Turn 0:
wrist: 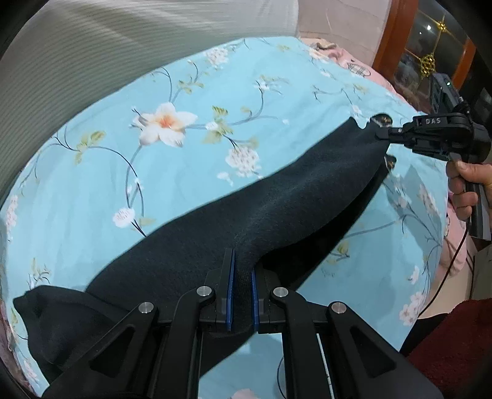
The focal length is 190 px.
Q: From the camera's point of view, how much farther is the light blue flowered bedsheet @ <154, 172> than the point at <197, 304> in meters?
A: approximately 0.185 metres
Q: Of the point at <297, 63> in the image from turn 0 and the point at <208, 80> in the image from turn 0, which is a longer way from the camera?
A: the point at <297, 63> in the image from turn 0
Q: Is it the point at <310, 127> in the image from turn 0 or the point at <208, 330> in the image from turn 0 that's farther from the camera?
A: the point at <310, 127> in the image from turn 0
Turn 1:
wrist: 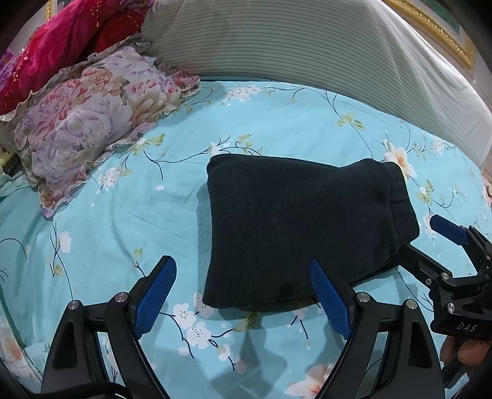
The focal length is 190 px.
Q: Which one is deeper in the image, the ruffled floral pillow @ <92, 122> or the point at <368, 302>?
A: the ruffled floral pillow @ <92, 122>
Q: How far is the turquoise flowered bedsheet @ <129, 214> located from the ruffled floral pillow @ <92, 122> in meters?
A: approximately 0.216 metres
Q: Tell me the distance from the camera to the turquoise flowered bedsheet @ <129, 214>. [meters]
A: approximately 0.231 metres
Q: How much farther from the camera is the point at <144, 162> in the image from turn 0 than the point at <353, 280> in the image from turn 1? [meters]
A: 0.108 metres
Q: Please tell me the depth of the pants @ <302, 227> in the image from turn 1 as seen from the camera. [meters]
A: approximately 0.172 metres
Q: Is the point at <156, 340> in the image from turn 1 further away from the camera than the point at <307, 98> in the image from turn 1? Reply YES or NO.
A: NO
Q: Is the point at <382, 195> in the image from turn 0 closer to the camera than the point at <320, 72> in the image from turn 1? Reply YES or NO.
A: YES
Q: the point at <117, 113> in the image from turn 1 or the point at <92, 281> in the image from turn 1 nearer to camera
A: the point at <92, 281> in the image from turn 1
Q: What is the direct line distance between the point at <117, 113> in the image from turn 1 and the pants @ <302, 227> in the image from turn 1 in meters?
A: approximately 0.373 metres
